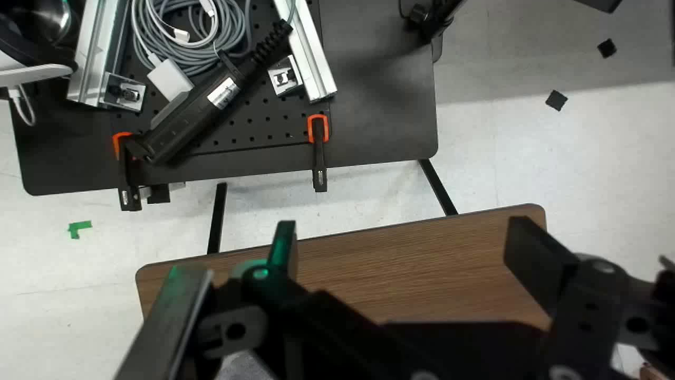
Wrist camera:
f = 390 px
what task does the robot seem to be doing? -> nothing clear, it isn't holding anything
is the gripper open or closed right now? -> it looks open, with its fingers spread wide apart.
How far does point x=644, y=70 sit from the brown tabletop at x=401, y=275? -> 1238 millimetres
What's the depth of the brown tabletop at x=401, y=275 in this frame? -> 582 millimetres
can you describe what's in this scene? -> a black table holds a coiled grey cable, metal rails and a long black handheld device on a perforated plate, with orange and black clamps at the edge. below it is a brown wood-look surface, partly hidden by the dark gripper. the floor is pale, with a few bits of green and black on it.
